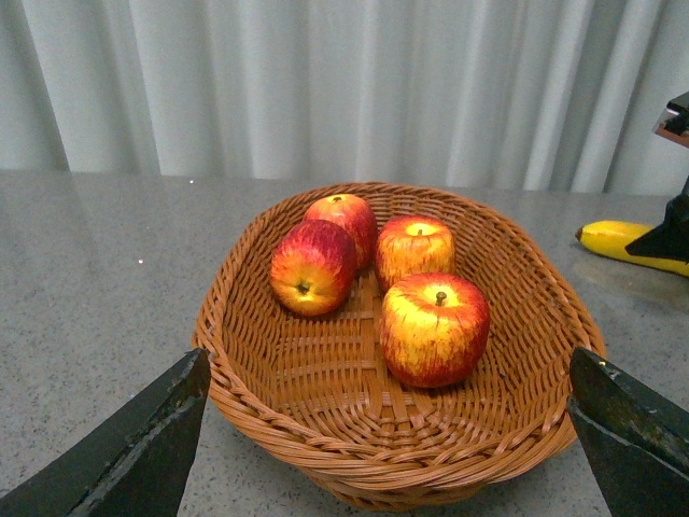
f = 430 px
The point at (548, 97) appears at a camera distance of 60.4 cm.
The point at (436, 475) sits 16.5 cm from the camera.
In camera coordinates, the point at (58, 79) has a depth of 61.0 cm.
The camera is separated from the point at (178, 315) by 36.3 cm.
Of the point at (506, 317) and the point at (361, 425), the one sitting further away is the point at (506, 317).
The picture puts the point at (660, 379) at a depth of 30.9 cm.
